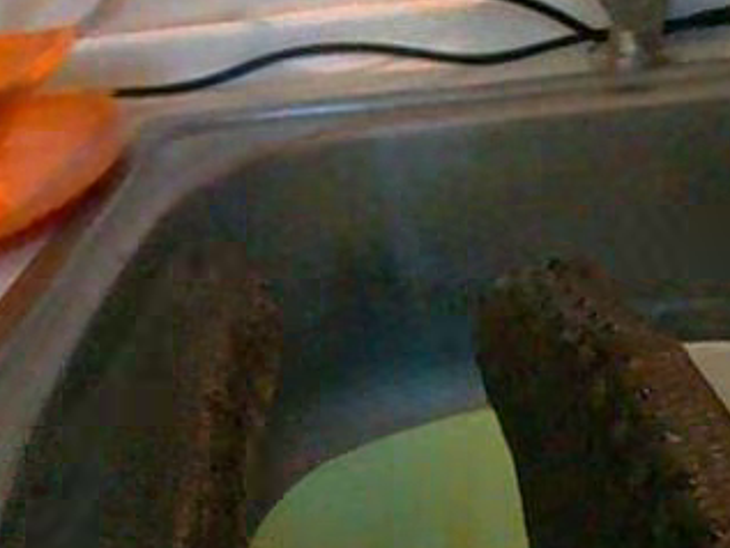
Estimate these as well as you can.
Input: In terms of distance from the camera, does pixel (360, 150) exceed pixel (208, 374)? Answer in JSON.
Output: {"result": true}
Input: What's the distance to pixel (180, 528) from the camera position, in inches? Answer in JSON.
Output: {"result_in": 2.4}
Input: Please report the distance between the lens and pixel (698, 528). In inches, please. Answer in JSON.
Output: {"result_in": 2.6}
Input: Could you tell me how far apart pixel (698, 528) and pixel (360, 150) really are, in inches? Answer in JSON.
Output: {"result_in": 16.0}
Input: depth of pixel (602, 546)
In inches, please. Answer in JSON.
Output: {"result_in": 3.0}
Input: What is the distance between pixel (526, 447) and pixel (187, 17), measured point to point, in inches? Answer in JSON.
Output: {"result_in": 19.4}
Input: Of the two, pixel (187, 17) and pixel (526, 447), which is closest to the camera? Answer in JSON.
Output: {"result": "pixel (526, 447)"}
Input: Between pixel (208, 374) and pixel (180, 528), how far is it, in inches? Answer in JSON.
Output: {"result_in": 0.6}
